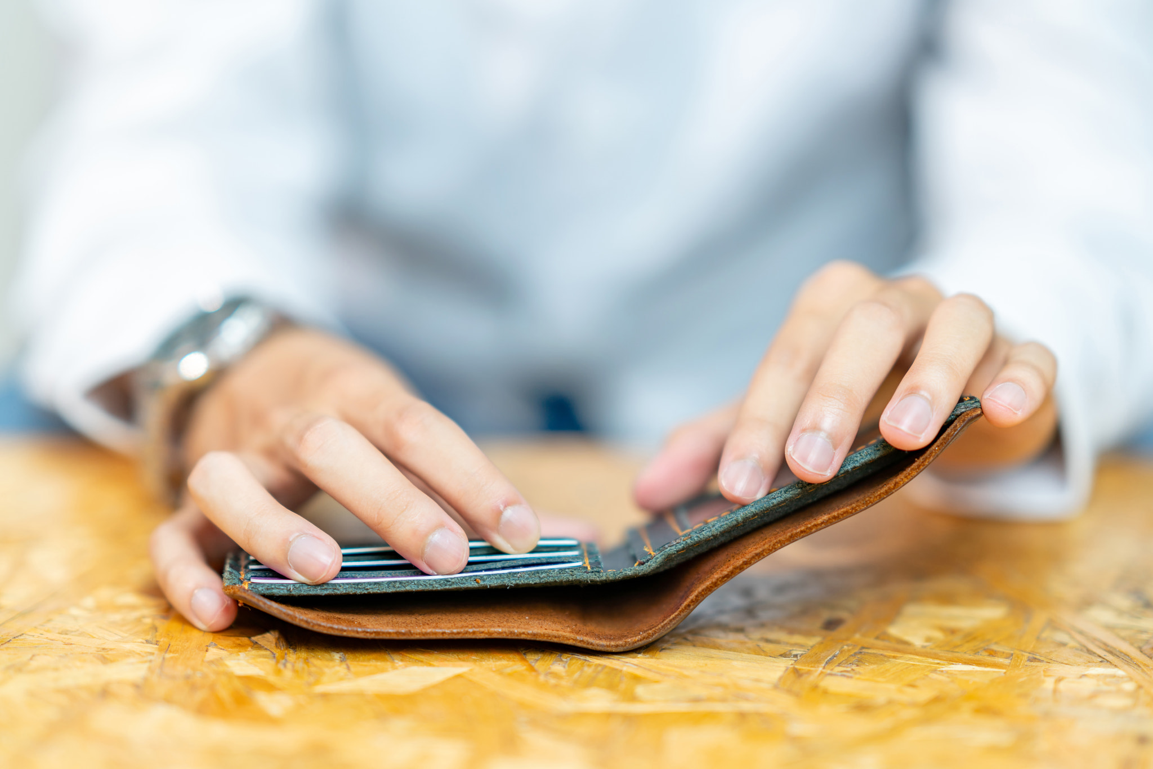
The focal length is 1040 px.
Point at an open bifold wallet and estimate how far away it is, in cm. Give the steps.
Location: (581, 569)
Edge pixels: (235, 598), (979, 414)
Size in pixels = √((979 − 235)² + (598 − 414)²) = 766 px
True size ≈ 18.0 cm
Distance = focal length × true size / size in pixels = 1040 × 18.0 / 766 = 24.4 cm
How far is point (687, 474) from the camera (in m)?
0.33
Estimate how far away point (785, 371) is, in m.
0.28
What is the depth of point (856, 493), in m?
0.25
